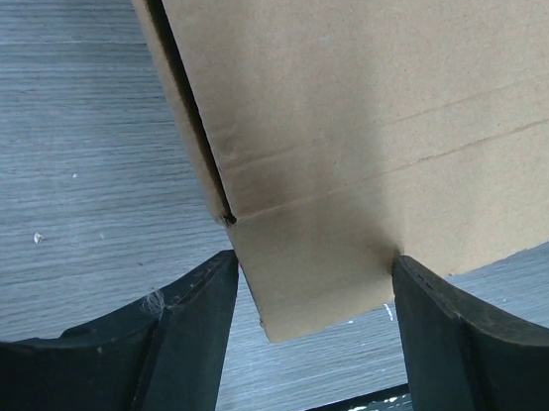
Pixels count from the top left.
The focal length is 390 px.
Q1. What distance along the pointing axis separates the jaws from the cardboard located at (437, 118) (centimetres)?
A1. 2.8 cm

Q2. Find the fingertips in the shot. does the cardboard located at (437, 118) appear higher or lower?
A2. higher

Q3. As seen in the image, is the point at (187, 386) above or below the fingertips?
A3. below

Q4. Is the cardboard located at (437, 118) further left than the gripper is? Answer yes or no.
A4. no

